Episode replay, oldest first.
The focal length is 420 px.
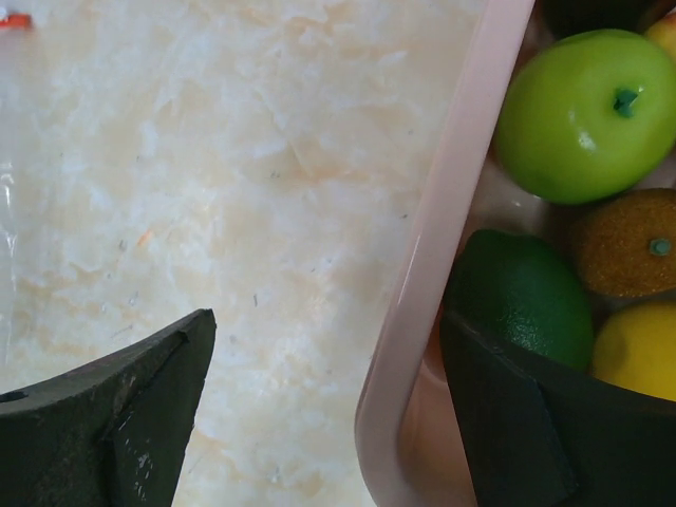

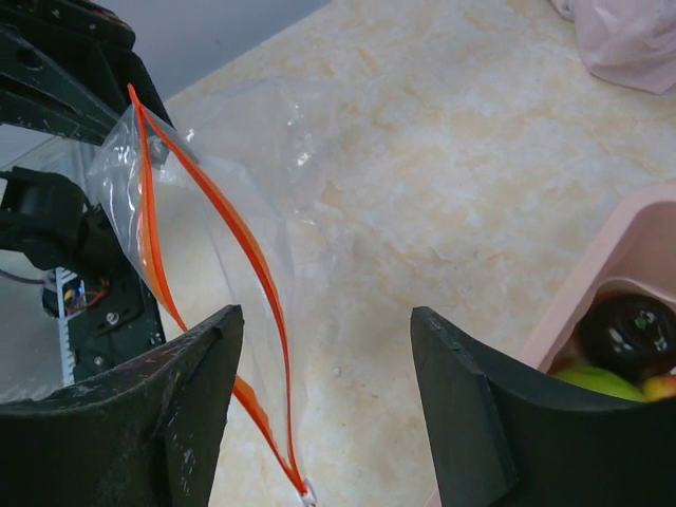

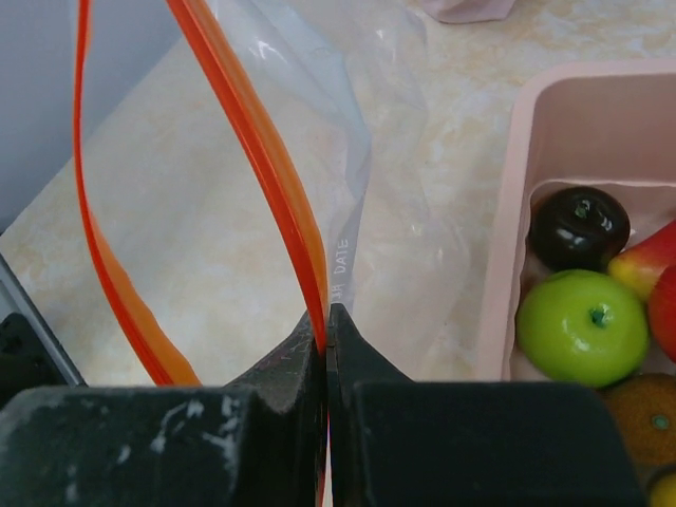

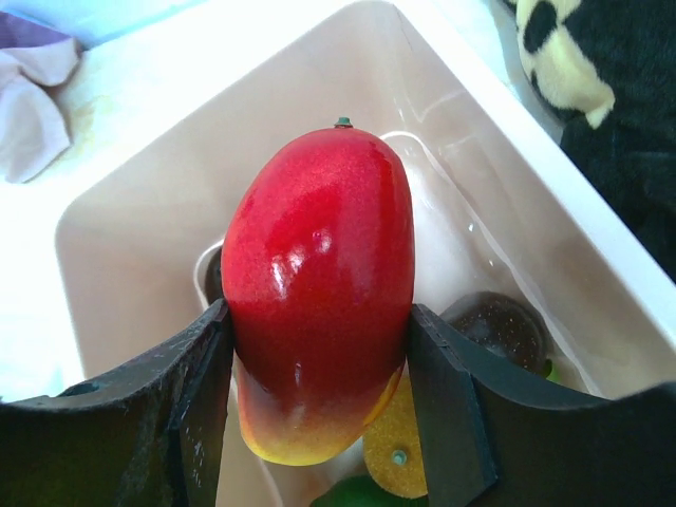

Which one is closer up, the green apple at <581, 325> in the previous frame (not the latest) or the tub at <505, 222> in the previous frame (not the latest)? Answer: Looks like the tub.
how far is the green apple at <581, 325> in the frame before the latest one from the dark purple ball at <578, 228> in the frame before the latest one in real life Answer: That's roughly 74 millimeters.
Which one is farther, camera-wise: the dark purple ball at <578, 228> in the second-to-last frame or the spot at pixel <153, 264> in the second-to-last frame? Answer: My answer is the spot at pixel <153, 264> in the second-to-last frame.
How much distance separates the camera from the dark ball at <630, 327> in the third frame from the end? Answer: The dark ball at <630, 327> in the third frame from the end sits about 291 millimeters away.
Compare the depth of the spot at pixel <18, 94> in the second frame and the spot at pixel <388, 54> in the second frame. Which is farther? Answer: The spot at pixel <388, 54> in the second frame is farther.
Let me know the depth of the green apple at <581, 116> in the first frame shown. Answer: 164 millimeters.
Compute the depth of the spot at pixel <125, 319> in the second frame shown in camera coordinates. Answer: Around 481 millimeters.
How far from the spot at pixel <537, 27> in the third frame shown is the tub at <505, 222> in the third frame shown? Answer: Best guess: 330 millimeters.
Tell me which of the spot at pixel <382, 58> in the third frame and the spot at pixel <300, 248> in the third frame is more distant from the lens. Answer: The spot at pixel <382, 58> in the third frame is further.
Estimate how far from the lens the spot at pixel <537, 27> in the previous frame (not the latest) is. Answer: Roughly 426 millimeters from the viewpoint.
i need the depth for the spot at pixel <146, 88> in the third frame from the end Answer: Estimated at 229 millimeters.
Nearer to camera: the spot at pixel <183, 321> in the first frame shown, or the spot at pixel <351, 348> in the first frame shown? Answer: Closer: the spot at pixel <183, 321> in the first frame shown
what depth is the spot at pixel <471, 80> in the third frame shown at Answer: Roughly 427 millimeters.
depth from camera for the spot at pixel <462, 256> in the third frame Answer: Around 363 millimeters.
